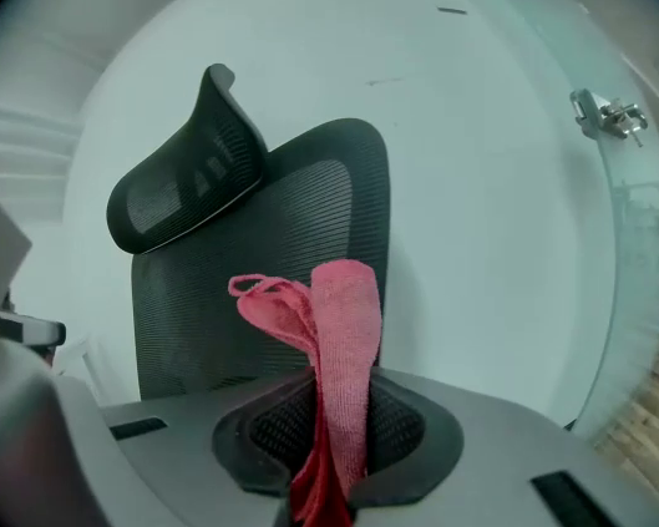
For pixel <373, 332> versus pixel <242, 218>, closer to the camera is pixel <373, 332>.
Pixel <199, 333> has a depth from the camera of 8.3 inches.
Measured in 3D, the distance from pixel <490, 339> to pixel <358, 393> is 12.4 inches.
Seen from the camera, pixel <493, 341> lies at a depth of 9.3 inches.
